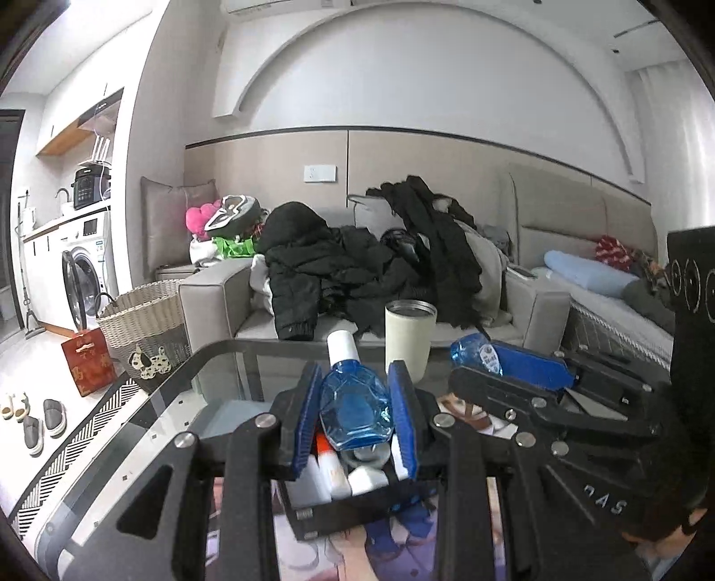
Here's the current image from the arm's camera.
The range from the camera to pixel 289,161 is 4.4 ft.
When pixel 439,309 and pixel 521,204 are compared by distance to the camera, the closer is pixel 439,309.
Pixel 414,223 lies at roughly 3.2 ft from the camera.
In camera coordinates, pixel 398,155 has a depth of 4.4 ft.
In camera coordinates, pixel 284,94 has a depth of 4.1 ft.
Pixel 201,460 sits 0.2 ft from the camera.
